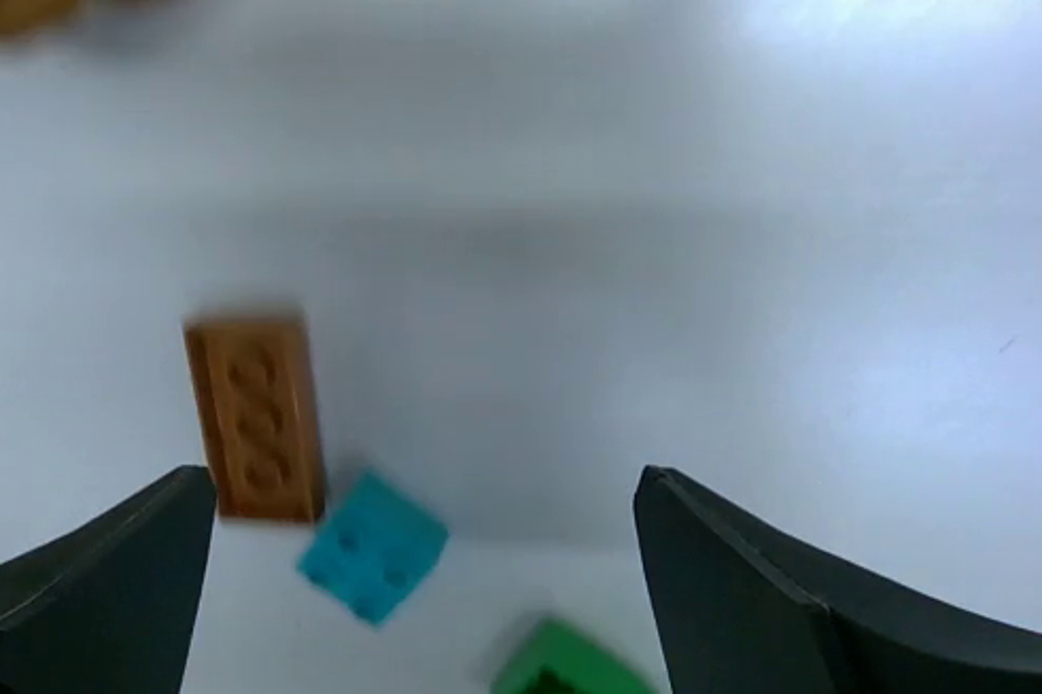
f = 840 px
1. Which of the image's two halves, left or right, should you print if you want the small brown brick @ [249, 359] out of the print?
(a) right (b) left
a
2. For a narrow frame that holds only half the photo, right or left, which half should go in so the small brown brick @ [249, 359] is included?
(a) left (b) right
a
